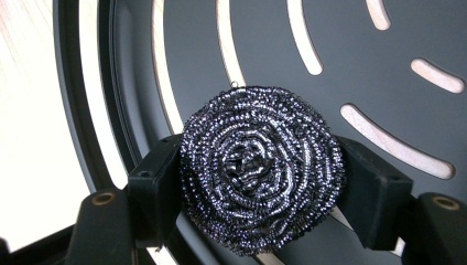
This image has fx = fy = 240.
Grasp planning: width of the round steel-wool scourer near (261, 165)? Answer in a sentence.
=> The real-world width of the round steel-wool scourer near (261, 165) is close to 5.0 centimeters.
